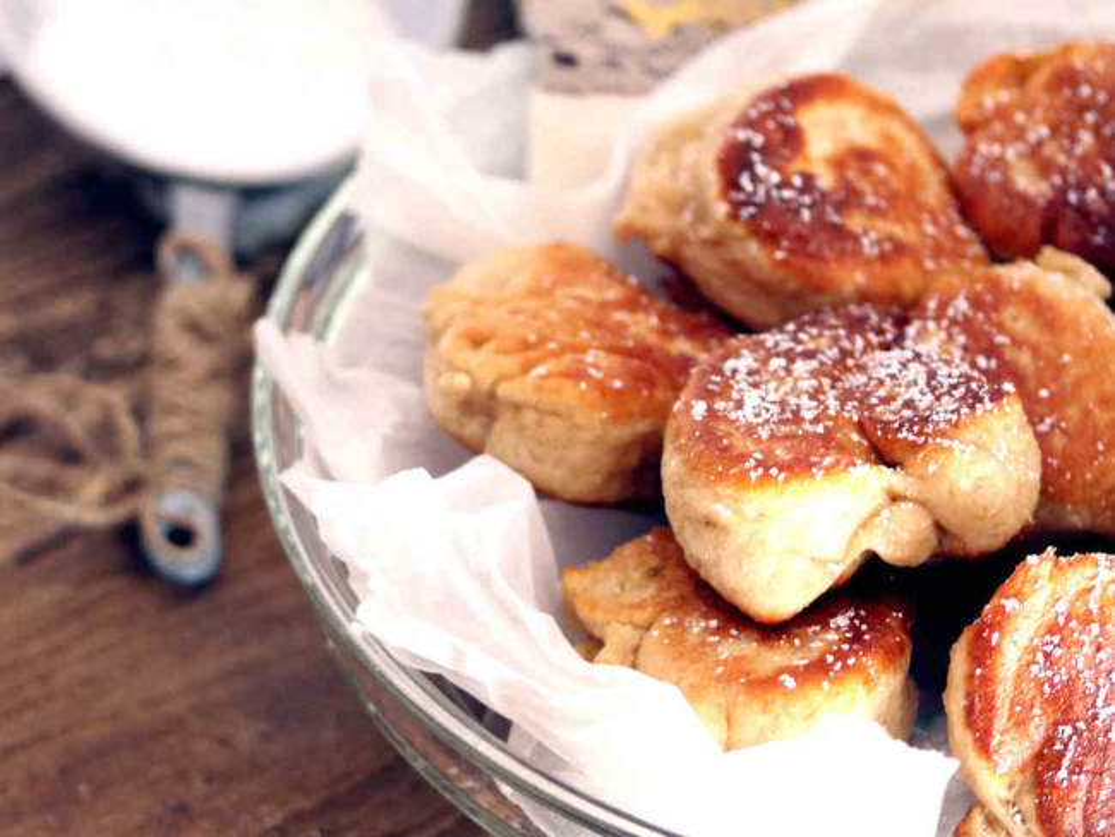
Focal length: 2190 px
How wide is the golden brown pastry located at 800,201 where the fingers would close on it?
2.3 inches.
How far away from the viewer does the golden brown pastry located at 800,201 sit?
14.9 inches.
